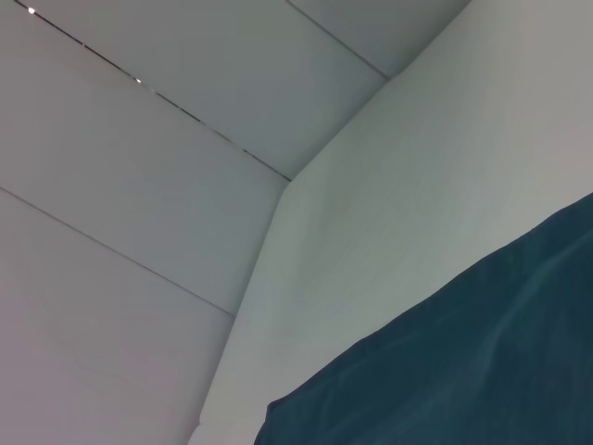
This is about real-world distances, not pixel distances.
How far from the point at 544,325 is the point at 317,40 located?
2.544 feet

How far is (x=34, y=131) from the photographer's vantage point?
3.407 ft

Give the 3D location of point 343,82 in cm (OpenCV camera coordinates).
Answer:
(8.0, -27.4, 108.5)

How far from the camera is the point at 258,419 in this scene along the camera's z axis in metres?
0.728

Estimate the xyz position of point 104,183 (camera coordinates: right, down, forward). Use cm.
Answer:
(-37.3, -7.9, 106.5)

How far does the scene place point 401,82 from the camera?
0.981 metres

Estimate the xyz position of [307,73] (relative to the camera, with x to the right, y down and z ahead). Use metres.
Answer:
(0.010, -0.293, 1.089)

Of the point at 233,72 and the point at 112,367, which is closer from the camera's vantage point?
the point at 112,367

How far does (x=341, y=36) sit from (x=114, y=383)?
0.713m

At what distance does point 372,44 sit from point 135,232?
1.818 ft

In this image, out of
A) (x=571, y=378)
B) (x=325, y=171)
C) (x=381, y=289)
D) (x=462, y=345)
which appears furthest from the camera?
(x=325, y=171)

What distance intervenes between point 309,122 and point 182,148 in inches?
10.76

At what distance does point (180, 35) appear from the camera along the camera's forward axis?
109.2 centimetres

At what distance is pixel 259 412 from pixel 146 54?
2.481 ft

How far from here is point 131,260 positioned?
1029 millimetres

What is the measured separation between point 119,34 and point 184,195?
33.9cm

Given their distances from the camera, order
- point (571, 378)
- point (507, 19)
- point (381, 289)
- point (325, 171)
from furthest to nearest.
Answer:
point (325, 171) > point (507, 19) > point (381, 289) > point (571, 378)

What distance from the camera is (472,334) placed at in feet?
1.472

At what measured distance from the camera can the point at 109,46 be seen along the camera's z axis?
1.139 meters

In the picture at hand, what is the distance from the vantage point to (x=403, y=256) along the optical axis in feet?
2.023

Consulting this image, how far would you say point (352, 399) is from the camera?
55.2 centimetres

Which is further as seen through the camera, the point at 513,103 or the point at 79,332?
the point at 79,332

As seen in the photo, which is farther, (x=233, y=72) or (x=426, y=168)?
(x=233, y=72)
